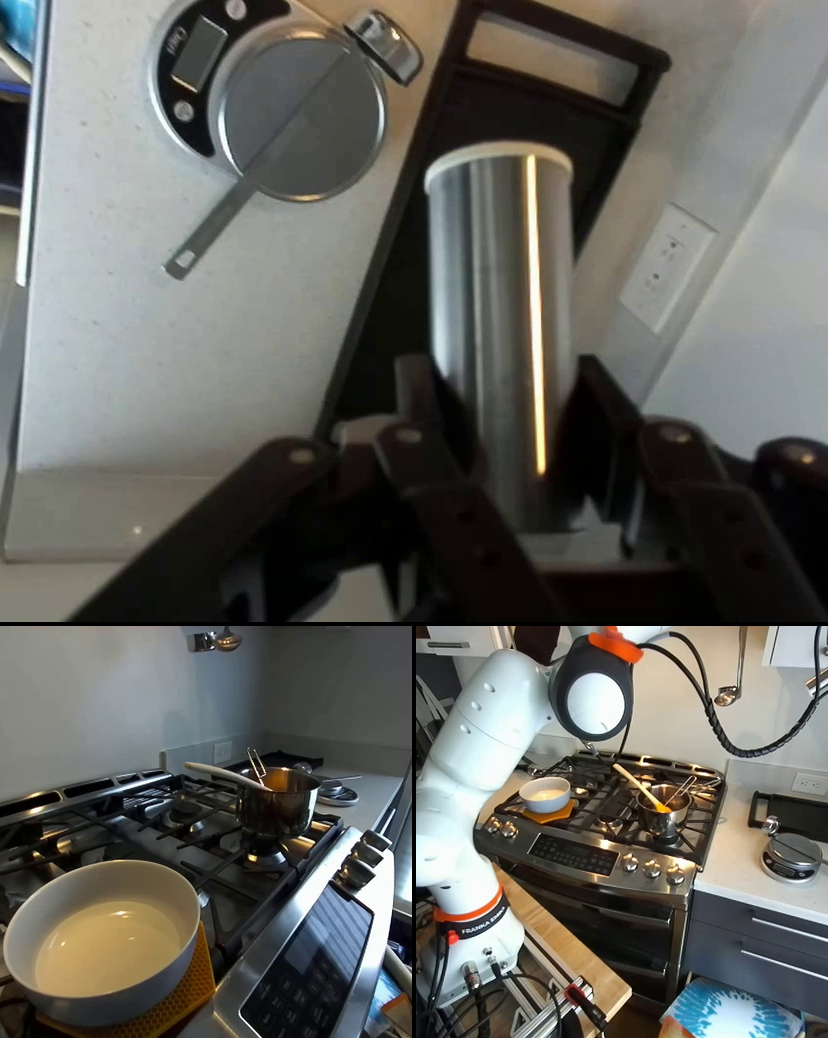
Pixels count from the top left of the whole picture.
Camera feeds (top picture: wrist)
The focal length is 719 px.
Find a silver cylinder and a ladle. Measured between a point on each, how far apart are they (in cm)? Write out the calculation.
Silver cylinder: pixel (502, 313), depth ≈ 15.4 cm
Ladle: pixel (228, 209), depth ≈ 62.1 cm
Difference across the image ≈ 18.0 cm
Depth difference = 62.1 − 15.4 = 46.7 cm
Total distance = √(difference across the image² + depth difference²) = √(18.0² + 46.7²) = 50.0 cm
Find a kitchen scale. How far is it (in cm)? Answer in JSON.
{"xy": [268, 96], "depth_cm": 58.5}
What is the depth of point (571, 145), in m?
0.713
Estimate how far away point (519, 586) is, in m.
0.084
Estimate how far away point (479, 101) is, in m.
0.662
